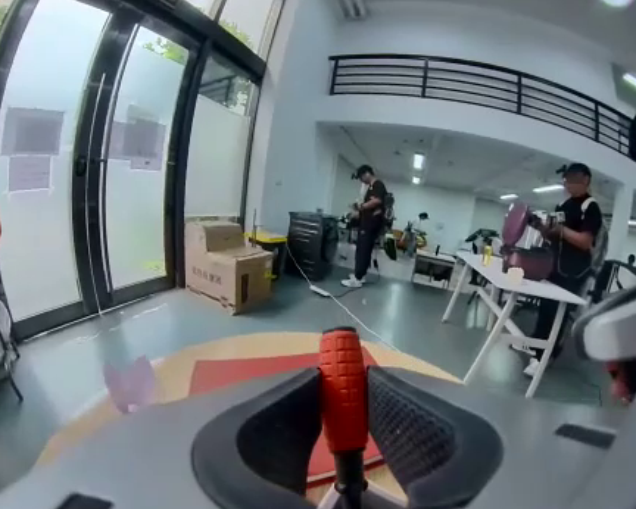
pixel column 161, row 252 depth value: 187 cm
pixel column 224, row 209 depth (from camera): 250 cm
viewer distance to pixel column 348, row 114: 307 cm
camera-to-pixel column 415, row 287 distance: 295 cm
